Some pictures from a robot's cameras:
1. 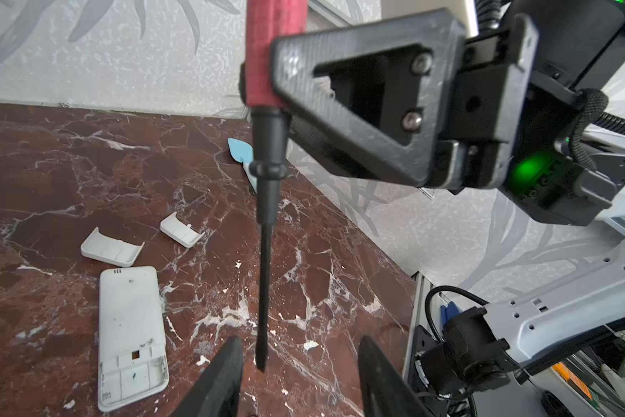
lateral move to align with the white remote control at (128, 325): 17.1 cm left.
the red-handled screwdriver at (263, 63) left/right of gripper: Left.
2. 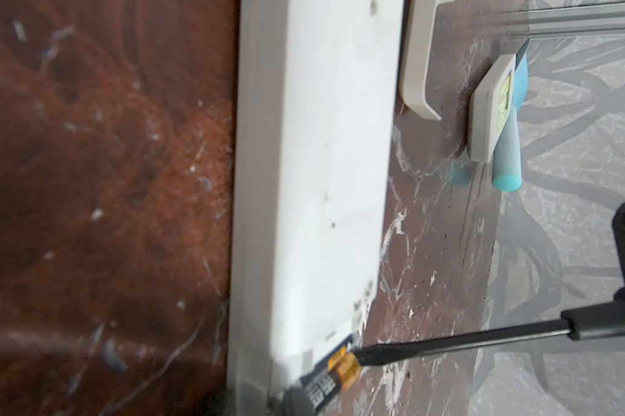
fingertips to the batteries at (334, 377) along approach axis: 1.4 cm.
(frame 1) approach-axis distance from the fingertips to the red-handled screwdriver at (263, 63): 3.5 cm.
